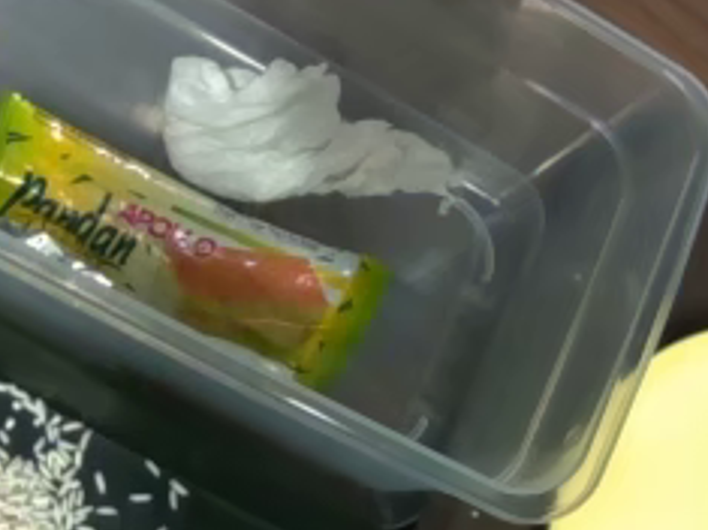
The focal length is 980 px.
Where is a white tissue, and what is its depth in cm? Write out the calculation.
Position in the image: (260, 143)
Edges: (163, 127), (416, 136)
Apparent size = √((416 - 163)² + (136 - 127)²) = 253 px
Actual size ≈ 8.4 cm
Depth = focal length × actual size / apparent size = 980 × 8.4 / 253 = 32.5 cm
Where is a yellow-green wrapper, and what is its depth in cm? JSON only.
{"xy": [281, 293], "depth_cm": 31.0}
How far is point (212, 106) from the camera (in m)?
0.294
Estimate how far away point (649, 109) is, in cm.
27.0
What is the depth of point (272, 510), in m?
0.311
